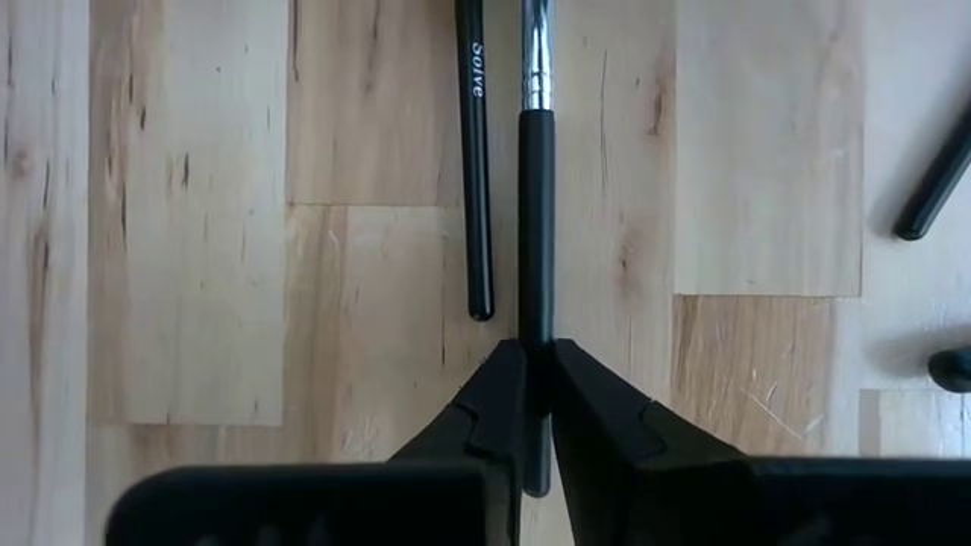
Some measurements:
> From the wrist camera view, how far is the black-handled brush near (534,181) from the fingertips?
1.6in
